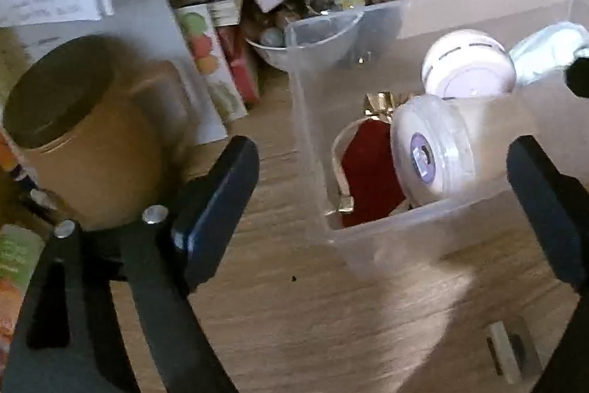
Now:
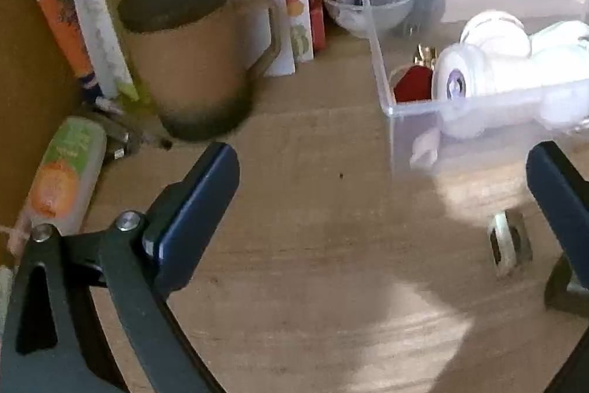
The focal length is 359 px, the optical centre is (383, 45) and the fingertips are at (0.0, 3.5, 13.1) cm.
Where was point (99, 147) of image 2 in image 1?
[36, 256]
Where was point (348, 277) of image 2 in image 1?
out of view
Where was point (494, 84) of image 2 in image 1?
[471, 143]
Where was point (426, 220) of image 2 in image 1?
[406, 326]
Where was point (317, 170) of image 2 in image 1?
[265, 273]
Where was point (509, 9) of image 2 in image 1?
[479, 17]
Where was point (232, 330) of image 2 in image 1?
out of view
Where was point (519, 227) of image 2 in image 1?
[521, 332]
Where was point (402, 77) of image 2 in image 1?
[352, 138]
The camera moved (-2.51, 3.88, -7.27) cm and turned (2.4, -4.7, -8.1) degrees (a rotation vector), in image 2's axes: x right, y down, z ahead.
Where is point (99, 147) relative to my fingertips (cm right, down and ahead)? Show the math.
Match in image 1: (36, 256)
Lens distortion: too large to triangulate
Depth ≈ 21.1 cm
Right of the camera ≈ -22.7 cm
Down from the camera ≈ 8.2 cm
Offset = (right, down, depth) - fingertips = (-22.7, 8.2, 21.1) - (0.0, 3.5, 13.1) = (-22.7, 4.7, 8.0) cm
Between the fingers? no
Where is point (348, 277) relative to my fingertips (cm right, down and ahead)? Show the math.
Match in image 1: out of view, so can't triangulate
Depth ≈ 17.1 cm
Right of the camera ≈ -2.0 cm
Down from the camera ≈ 13.1 cm
Offset = (right, down, depth) - fingertips = (-2.0, 13.1, 17.1) - (0.0, 3.5, 13.1) = (-2.0, 9.6, 4.0) cm
Between the fingers? no
